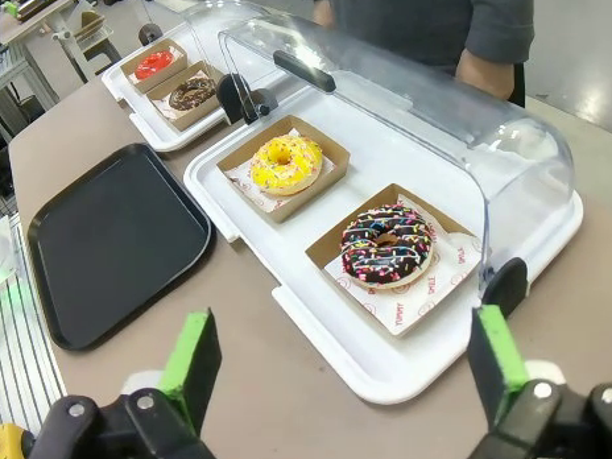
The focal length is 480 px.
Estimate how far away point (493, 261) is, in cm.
35.8
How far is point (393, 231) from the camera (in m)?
0.463
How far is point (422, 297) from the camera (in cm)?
43.3
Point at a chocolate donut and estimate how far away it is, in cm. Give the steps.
Position in the image: (387, 244)
Endpoints: (342, 246), (431, 246)
Size in pixels = 431 - 342 = 89 px
Actual size ≈ 8.8 cm
Depth = focal length × actual size / size in pixels = 480 × 8.8 / 89 = 47.5 cm
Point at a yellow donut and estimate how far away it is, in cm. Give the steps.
Position in the image: (288, 162)
Endpoints: (252, 166), (321, 166)
Size in pixels = 321 - 252 = 69 px
Actual size ≈ 9.0 cm
Depth = focal length × actual size / size in pixels = 480 × 9.0 / 69 = 62.6 cm
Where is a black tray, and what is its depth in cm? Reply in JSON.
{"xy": [120, 235], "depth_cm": 63.5}
